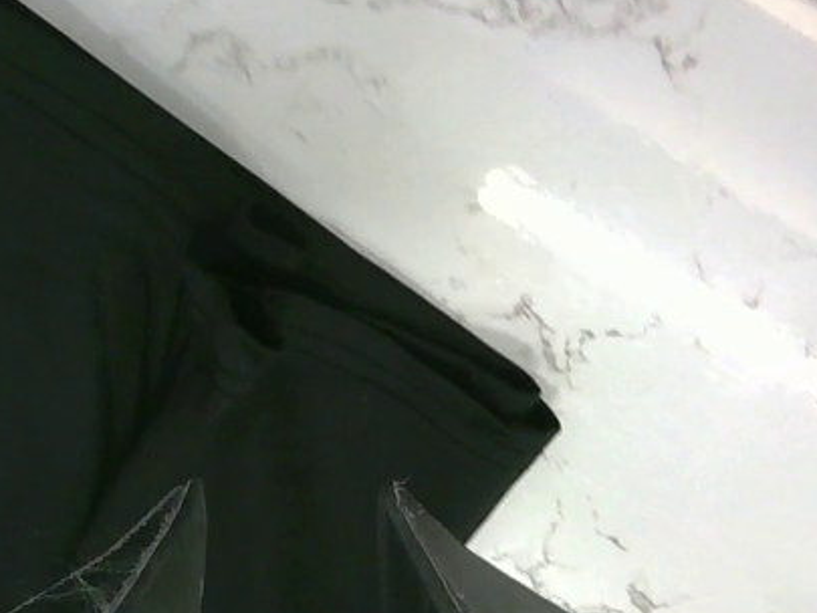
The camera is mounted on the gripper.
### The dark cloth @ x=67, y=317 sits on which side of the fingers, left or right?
Left, that's it.

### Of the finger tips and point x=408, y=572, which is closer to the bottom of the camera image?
Point x=408, y=572 is closer to the bottom edge than the finger tips.

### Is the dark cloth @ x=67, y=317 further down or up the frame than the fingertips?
In the frame, the dark cloth @ x=67, y=317 appears further up.

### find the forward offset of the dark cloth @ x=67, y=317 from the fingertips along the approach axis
The dark cloth @ x=67, y=317: 3.3 inches.

